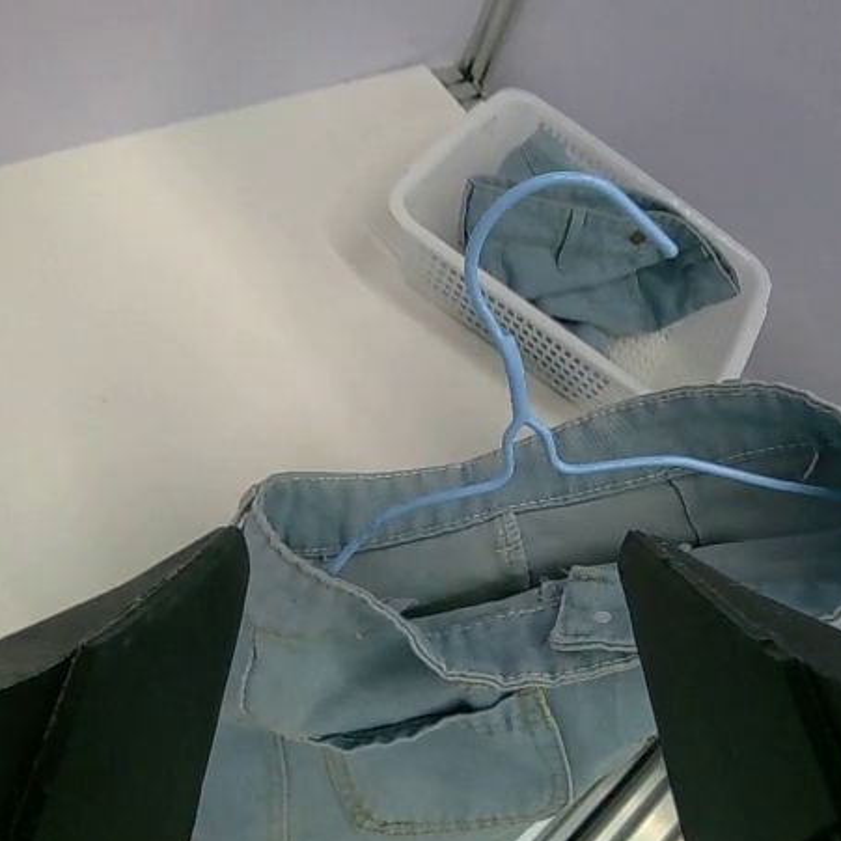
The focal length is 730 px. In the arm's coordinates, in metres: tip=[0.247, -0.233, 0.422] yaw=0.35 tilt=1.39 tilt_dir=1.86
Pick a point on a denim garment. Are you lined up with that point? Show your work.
Denim garment: at (427, 700)
Going straight down, the gripper lands at: (293, 710)
Offset right in the image ≈ 0.053 m
Offset up in the image ≈ 0.003 m
Image right, in the arm's axes = (cos(yaw), sin(yaw)) = (cos(0.35), sin(0.35)) = (0.939, 0.343)
Image up, in the arm's axes = (-sin(yaw), cos(yaw)) = (-0.343, 0.939)
Move = offset right × image right + offset up × image up = 0.053 × (0.939, 0.343) + 0.003 × (-0.343, 0.939) = (0.049, 0.021) m
Target = tip + move = (0.247, -0.233) + (0.049, 0.021) = (0.296, -0.212) m
Distance to move = √(0.049² + 0.021²) = 0.053 m
Lined up (within 0.02 m)? 0.053 ≥ 0.02, so no
